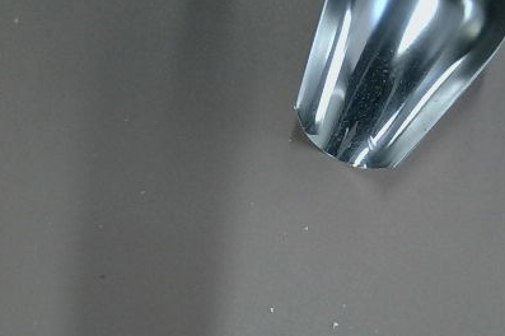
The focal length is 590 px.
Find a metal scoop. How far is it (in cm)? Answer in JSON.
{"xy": [407, 42], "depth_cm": 32.0}
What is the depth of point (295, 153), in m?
0.354
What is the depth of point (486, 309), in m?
0.367
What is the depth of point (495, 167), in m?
0.357
